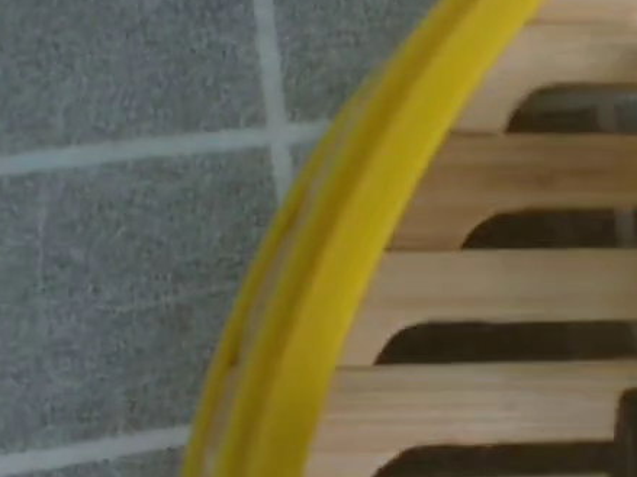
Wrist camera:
1. Check whether the distance from the camera to the surface at (273,367) is below 16 cm.
yes
2. Please tell me the depth of the surface at (505,247) as seen from the camera. I need it in cm. No need to be exact.
17
3. How much depth separates the surface at (614,386) from the surface at (198,16)? I need it in cm. No need to be exact.
3
4. Camera-to-surface at (203,276) range? I need it in cm. No need to be exact.
19
5. Quick one: depth of the surface at (604,142)? I need it in cm. No need to be exact.
17
6. At what distance from the camera does the surface at (559,338) appear? I need it in cm. No need to be exact.
17
